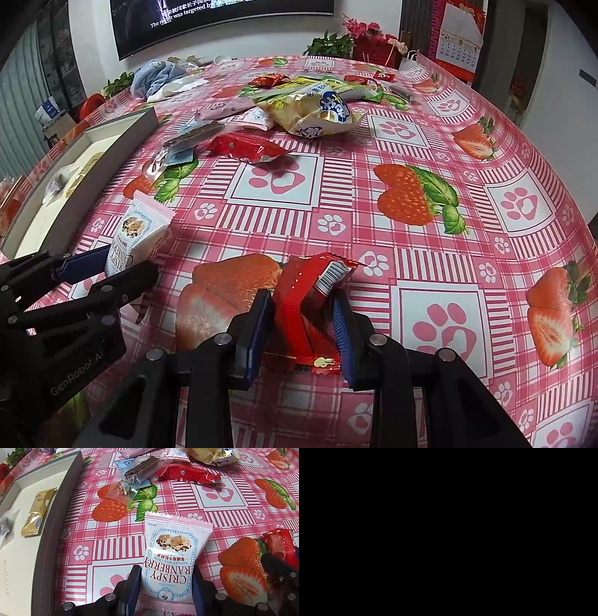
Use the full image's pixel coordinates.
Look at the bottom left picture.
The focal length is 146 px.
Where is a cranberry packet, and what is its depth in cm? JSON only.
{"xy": [173, 558], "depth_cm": 10.7}
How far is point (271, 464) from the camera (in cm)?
26.7
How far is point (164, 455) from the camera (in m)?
0.218
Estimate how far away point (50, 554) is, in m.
0.117
